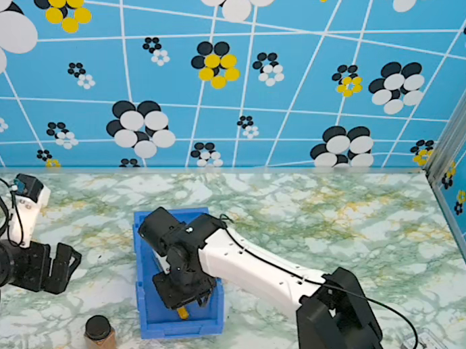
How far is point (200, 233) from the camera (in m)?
0.728
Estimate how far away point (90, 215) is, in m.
1.141
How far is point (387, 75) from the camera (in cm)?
106.5
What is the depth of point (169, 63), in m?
1.049
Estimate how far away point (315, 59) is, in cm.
103.5
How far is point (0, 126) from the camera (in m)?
1.172
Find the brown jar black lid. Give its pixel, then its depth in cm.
(100, 336), 84.9 cm
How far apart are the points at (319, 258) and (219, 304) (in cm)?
30.0
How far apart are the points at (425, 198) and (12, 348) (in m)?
0.973
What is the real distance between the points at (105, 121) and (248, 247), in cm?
61.5
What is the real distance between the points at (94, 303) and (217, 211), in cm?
35.6
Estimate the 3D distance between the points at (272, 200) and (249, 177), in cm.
9.0
